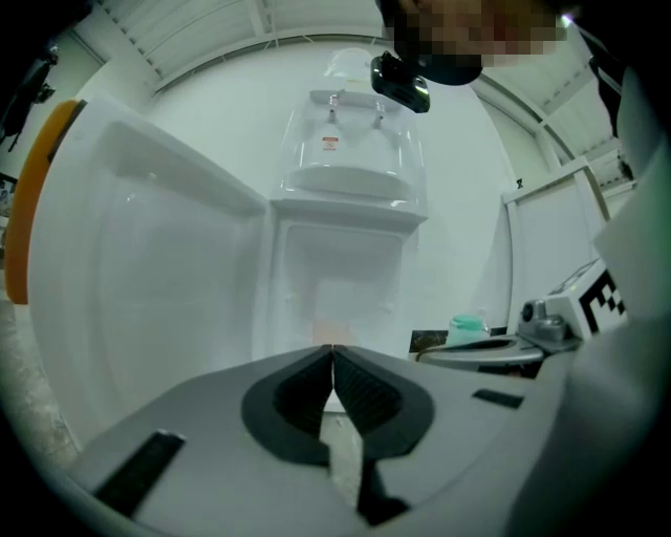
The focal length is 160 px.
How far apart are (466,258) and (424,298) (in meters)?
0.269

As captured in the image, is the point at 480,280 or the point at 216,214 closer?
the point at 216,214

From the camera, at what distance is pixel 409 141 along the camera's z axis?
28.2 centimetres

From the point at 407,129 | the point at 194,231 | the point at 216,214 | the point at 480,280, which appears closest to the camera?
the point at 194,231

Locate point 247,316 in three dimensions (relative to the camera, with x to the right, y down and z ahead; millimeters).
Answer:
(-152, 81, 249)

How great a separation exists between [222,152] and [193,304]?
0.890 m

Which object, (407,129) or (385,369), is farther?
(407,129)

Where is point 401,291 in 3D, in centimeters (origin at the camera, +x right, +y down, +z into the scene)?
(12.9, 4.3, 29.6)

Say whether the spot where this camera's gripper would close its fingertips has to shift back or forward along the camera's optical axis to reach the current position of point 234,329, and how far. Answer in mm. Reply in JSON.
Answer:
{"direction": "forward", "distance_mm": 120}

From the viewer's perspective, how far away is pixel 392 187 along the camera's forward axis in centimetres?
24.5

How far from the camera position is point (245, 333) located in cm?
24.6

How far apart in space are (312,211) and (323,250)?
0.175 metres

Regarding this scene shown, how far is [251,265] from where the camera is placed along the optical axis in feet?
0.823

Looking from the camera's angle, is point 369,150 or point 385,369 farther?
point 369,150

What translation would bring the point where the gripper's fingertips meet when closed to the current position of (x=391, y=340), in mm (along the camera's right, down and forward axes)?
(105, 90, 183)

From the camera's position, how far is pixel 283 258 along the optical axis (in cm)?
30.0

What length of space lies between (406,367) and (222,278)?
10.04 inches

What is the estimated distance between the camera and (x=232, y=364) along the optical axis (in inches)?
8.66

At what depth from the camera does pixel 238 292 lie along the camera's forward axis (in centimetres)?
23.7

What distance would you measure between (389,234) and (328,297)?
0.250 meters

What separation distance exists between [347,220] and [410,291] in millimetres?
186

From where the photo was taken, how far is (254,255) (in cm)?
25.4

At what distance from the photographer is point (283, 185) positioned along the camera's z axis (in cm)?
25.7

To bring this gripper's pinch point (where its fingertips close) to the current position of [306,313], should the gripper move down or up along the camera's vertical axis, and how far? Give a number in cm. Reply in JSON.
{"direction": "down", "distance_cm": 7.4}

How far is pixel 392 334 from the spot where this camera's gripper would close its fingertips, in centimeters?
22.5

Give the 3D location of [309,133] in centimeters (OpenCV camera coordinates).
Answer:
(-5.9, -31.5, 29.7)

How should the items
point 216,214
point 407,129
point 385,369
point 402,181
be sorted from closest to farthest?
point 385,369
point 216,214
point 402,181
point 407,129
